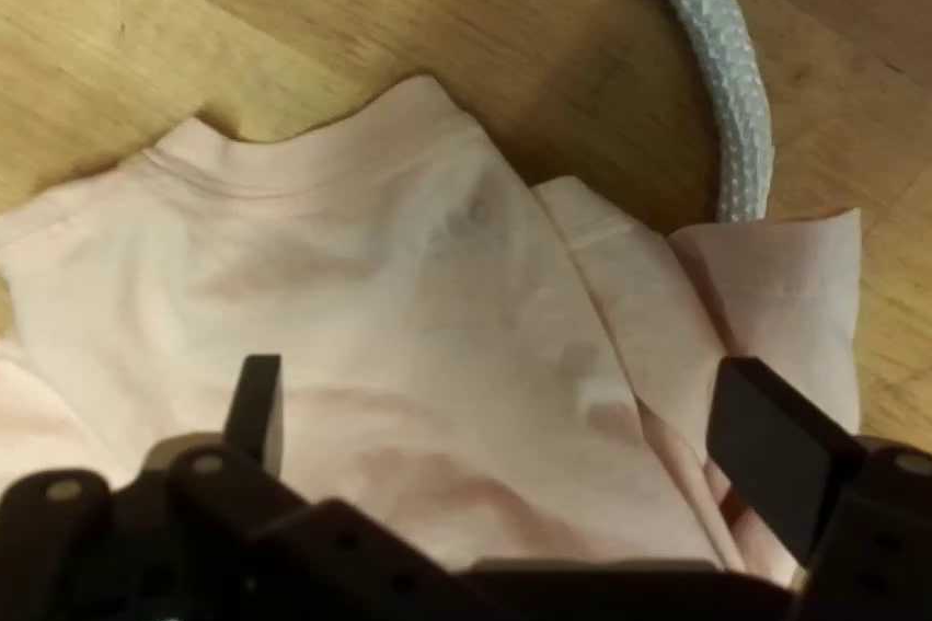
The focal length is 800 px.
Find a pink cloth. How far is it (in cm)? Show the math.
Pixel: (503, 332)
Edges: (0, 269), (854, 371)
Span in the image = sqrt((854 - 0)^2 + (371 - 269)^2) = 860 px
True span: about 24.5 cm
Depth = focal length * true span / span in the image = 800 * 24.5 / 860 = 22.8 cm
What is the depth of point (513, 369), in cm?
23.5
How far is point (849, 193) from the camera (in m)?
0.243
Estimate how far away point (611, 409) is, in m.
0.227
